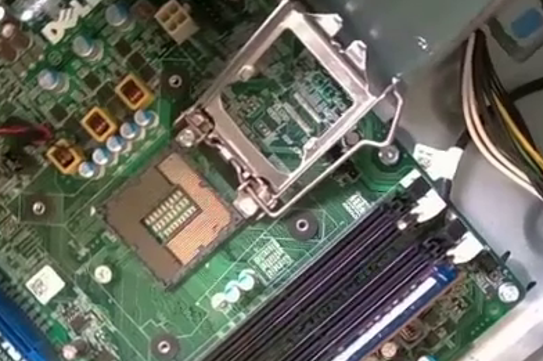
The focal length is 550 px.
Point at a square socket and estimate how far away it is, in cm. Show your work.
Position in the image: (187, 204)
Edges: (135, 177), (205, 256)
Size in the image = sqrt((205 - 135)^2 + (256 - 177)^2) = 106 px
Physical size ≈ 4.1 cm
Distance = focal length * physical size / size in the image = 550 * 4.1 / 106 = 21.3 cm
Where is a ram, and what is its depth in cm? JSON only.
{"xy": [380, 324], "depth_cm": 19.5}
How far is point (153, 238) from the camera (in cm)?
21.5
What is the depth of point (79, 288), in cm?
22.1
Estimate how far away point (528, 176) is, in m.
0.21
